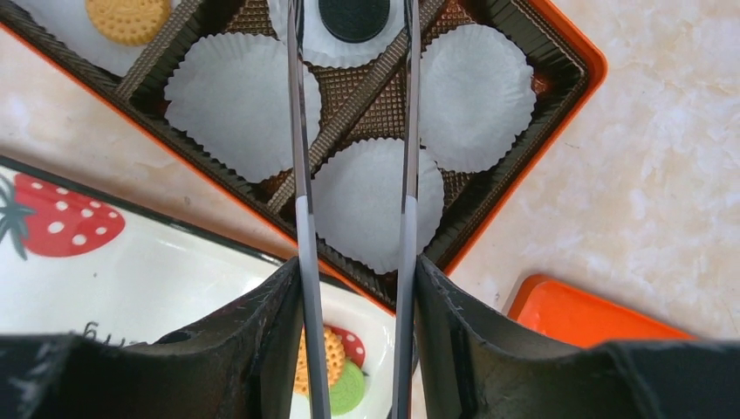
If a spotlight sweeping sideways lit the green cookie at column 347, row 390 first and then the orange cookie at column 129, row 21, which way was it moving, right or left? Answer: left
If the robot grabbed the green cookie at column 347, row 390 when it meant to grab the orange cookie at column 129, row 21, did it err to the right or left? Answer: right
